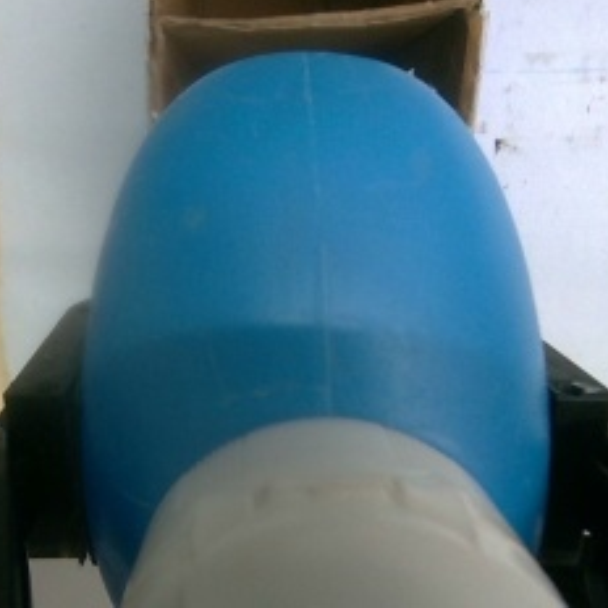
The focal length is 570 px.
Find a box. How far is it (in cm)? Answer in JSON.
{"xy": [402, 22], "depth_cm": 17.3}
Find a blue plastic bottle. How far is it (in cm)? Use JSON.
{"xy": [313, 292], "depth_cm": 6.7}
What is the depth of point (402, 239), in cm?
7.1
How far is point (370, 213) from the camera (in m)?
0.071
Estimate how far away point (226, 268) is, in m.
0.070
